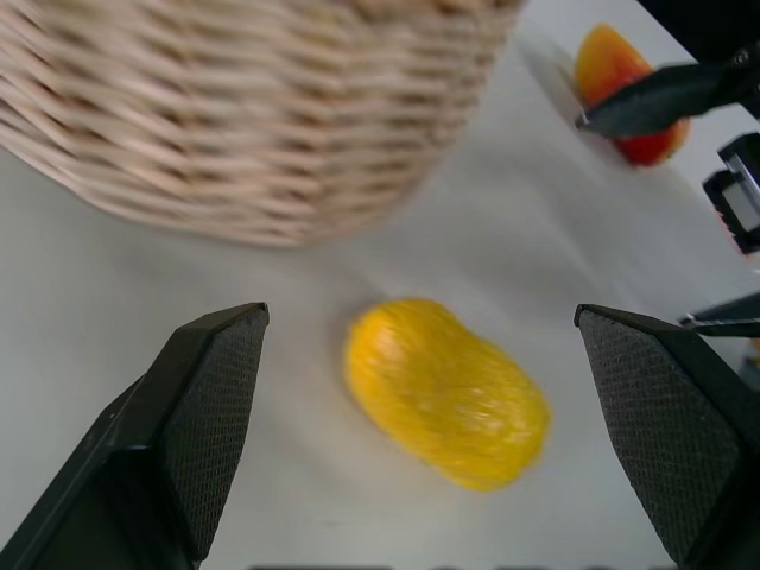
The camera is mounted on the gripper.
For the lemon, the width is 1.8 inches.
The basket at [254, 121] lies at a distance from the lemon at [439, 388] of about 3.7 inches.
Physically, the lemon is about 2.8 inches in length.
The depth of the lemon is 5.7 inches.
